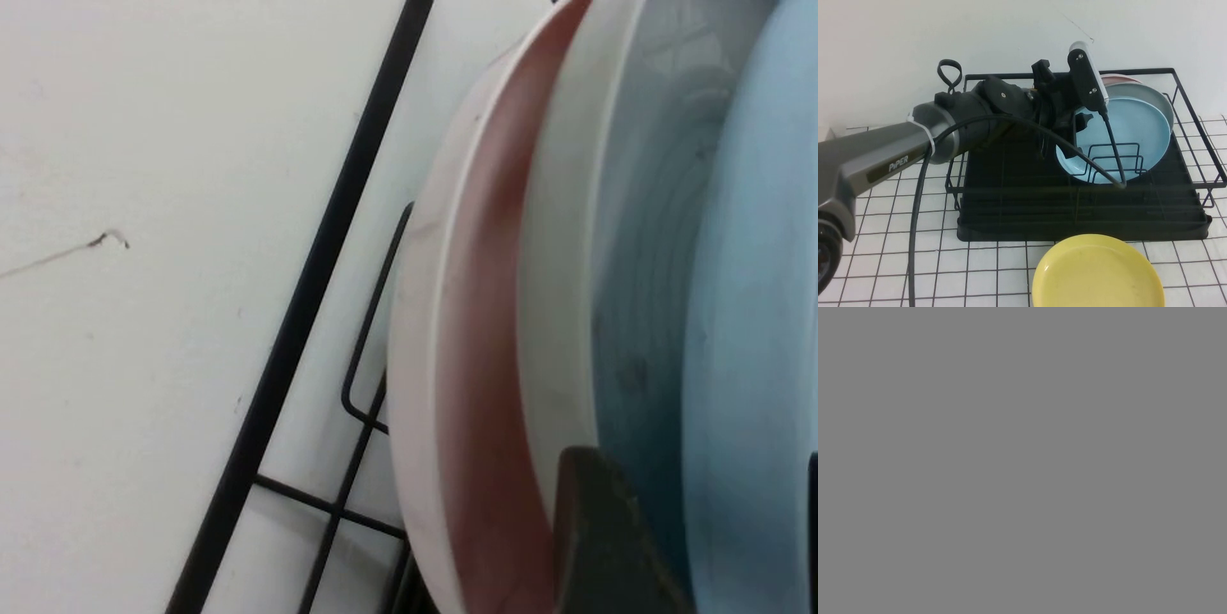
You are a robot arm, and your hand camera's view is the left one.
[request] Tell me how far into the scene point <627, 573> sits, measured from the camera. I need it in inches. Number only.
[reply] 3.2
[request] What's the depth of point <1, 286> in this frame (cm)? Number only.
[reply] 18.5
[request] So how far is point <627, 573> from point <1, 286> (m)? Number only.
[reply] 0.162
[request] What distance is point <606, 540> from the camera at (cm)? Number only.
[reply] 8.8
